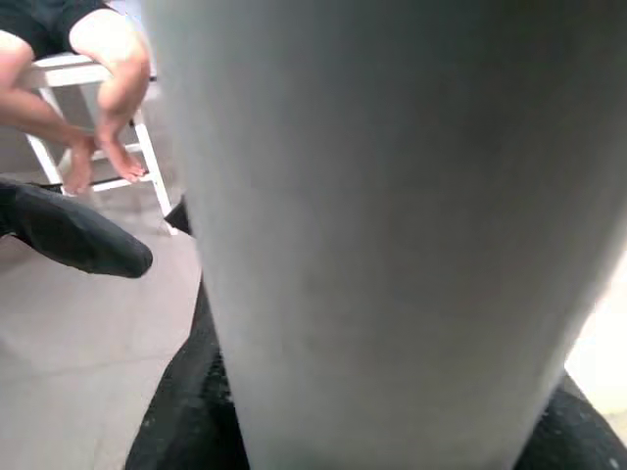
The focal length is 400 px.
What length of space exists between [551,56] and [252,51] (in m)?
0.029

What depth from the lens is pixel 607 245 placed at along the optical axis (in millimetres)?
50

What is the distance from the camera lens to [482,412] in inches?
2.38

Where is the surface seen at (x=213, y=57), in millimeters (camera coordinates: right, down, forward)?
(-10, -18, 41)

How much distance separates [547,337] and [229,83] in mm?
53

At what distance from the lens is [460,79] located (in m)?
0.038

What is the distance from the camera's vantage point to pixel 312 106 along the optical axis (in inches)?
1.57

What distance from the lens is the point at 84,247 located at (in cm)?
15.0

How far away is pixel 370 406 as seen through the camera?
60 mm

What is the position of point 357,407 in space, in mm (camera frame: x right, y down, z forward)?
(6, 27, 60)

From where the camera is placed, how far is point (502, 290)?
0.049 m

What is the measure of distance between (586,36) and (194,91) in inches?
1.55

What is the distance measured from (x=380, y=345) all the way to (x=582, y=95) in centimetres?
3.7

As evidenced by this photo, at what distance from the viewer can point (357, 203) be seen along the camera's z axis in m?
0.044

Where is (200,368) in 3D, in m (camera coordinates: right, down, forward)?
(-0.019, 0.023, 0.066)

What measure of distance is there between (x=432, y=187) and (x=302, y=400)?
0.038 meters

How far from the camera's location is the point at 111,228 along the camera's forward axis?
6.39 inches

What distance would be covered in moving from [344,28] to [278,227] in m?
0.022
